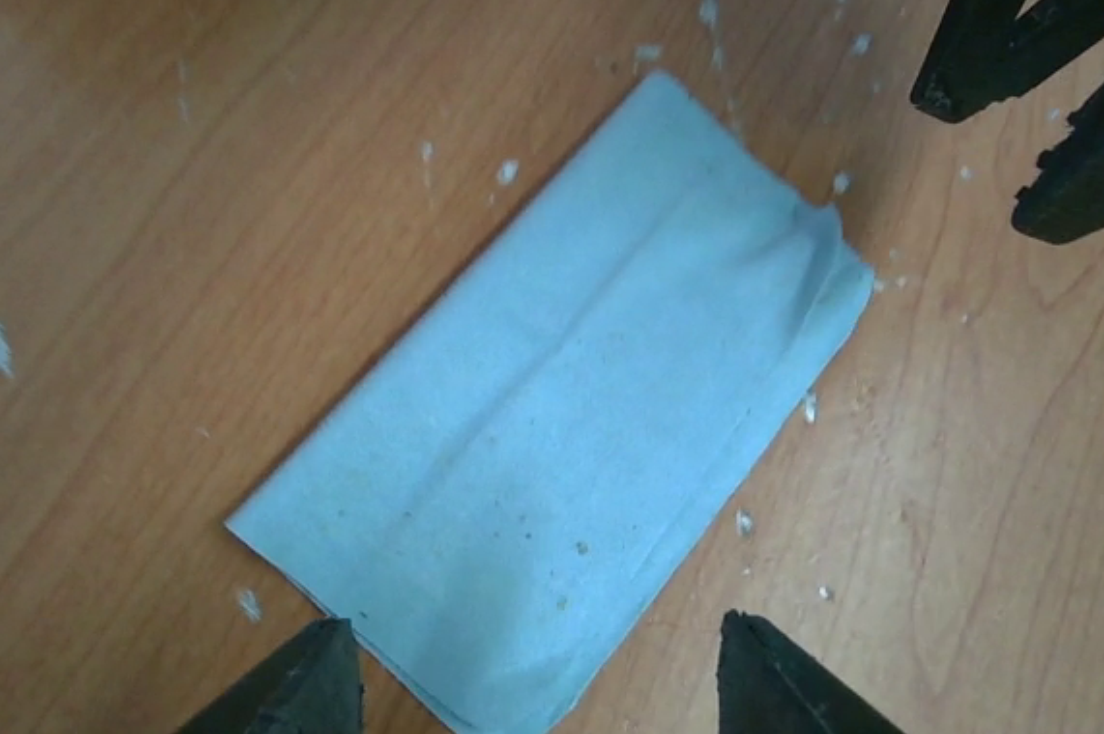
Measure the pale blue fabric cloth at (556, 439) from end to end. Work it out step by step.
True size ≈ 13.6 cm
Opposite edges: (368, 648), (787, 186)
Apparent size = √((787 − 368)² + (648 − 186)²) = 624 px
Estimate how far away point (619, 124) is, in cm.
17.3
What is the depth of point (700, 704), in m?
0.145
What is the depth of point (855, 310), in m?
0.170
